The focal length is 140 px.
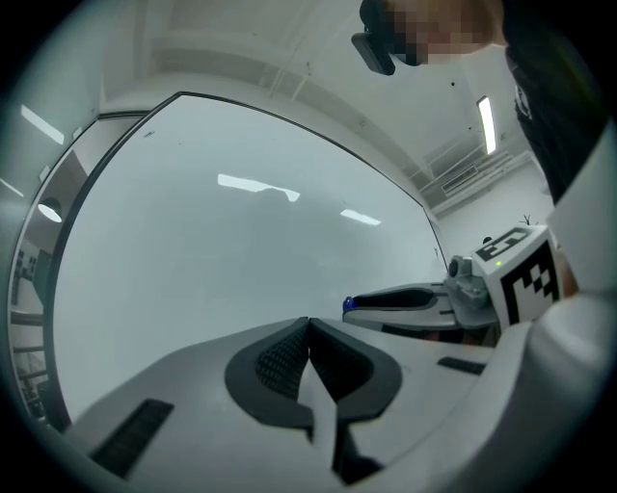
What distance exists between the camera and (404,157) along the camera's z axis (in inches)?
88.87

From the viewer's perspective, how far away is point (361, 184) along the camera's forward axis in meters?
0.374

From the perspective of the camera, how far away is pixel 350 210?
0.968 feet

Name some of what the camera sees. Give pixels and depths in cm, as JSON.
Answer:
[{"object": "board", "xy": [212, 241], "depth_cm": 14.4}]

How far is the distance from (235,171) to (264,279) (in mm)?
163

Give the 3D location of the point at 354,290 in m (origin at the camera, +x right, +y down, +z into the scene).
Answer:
(0.072, 0.069, 0.220)

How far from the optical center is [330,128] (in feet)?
4.891

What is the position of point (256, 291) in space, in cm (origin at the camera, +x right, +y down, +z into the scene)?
(-5.7, 4.9, 15.0)

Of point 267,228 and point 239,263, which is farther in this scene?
point 267,228

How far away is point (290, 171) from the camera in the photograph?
24.7cm

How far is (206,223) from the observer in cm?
14.6

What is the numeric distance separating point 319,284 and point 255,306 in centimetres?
8.7

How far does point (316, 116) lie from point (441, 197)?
3539mm

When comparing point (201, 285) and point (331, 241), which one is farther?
point (331, 241)

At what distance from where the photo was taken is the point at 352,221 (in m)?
0.283

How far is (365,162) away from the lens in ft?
1.589

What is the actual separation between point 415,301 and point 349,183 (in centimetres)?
30.0

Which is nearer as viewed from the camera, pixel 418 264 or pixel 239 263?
pixel 239 263
